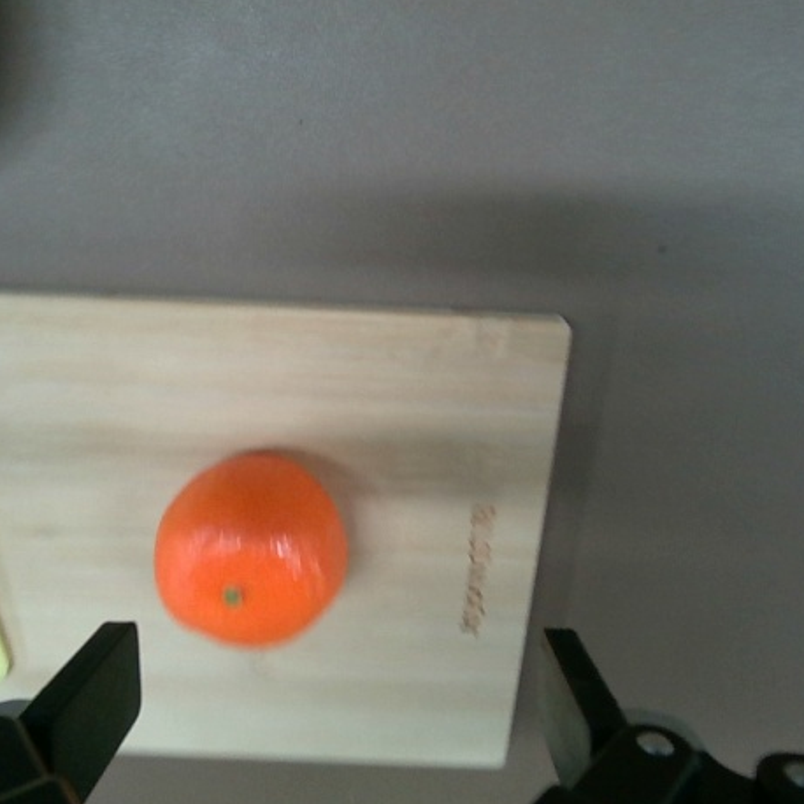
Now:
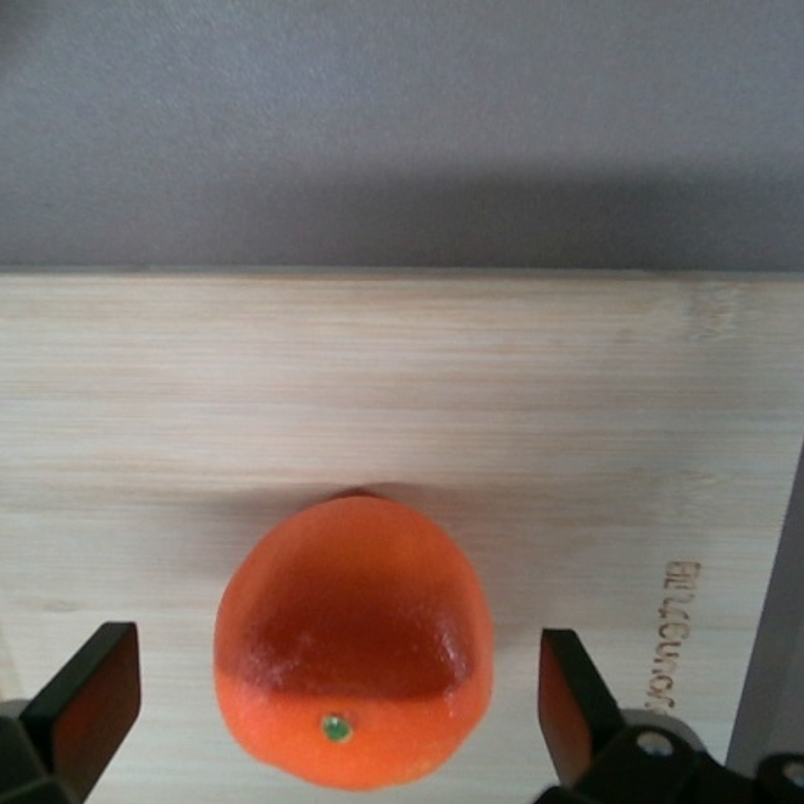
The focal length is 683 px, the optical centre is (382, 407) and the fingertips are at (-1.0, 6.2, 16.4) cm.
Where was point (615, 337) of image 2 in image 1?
[429, 353]
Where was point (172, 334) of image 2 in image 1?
[132, 340]
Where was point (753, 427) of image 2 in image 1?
[525, 416]
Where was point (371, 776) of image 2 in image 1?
[257, 634]
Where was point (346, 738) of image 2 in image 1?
[239, 606]
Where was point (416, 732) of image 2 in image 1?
[285, 604]
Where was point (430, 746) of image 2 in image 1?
[295, 615]
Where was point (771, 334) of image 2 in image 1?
[531, 355]
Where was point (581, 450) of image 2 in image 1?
[410, 427]
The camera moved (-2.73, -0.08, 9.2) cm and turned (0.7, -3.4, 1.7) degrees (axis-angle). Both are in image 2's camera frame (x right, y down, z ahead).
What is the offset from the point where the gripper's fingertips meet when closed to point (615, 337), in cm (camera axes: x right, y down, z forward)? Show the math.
Match in image 1: (429, 353)
Lens distortion: small
With the camera's turn undone = (429, 353) rotated by (-0.7, 3.4, -1.7) degrees = (468, 359)
Parallax in x = 468 − 615 = -147 px
Pixels from centre = 468 − 382 = 86 px
Depth = (focal length × move right − pixels from centre × move ahead) / parallax = (683 × (-2.73) − 86 × 9.2) / (-147) = (-1864.59 − 791.2) / (-147) = -2655.79 / (-147) = 18.1 cm
Right of the camera = (x − centre x) × depth / focal length = (615 − 382) × 18.1 / 683 = 6.2 cm
Down from the camera = (y − centre y) × depth / focal length = (337 − 407) × 18.1 / 683 = -1.9 cm
Offset = (right, down, depth) − fingertips = (6.2, -1.9, 18.1) − (-1.0, 6.2, 16.4) = (7.2, -8.1, 1.7) cm
Would the fingertips close on that exact spot? no
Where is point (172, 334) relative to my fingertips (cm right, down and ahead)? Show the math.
Match in image 1: (132, 340)
Lens distortion: small
With the camera's turn undone = (132, 340) rotated by (-0.7, 3.4, -1.7) degrees = (176, 356)
Parallax in y = 356 − 334 = 22 px
Pixels from centre = 356 − 407 = -51 px
Depth = (focal length × move down − pixels from centre × move ahead) / parallax = (683 × (-0.08) − (-51) × 9.2) / 22 = (-54.64 − (-469.2)) / 22 = 414.56 / 22 = 18.8 cm
Right of the camera = (x − centre x) × depth / focal length = (172 − 382) × 18.8 / 683 = -5.8 cm
Down from the camera = (y − centre y) × depth / focal length = (334 − 407) × 18.8 / 683 = -2.0 cm
Offset = (right, down, depth) − fingertips = (-5.8, -2.0, 18.8) − (-1.0, 6.2, 16.4) = (-4.8, -8.2, 2.4) cm
Would the fingertips close on that exact spot? no
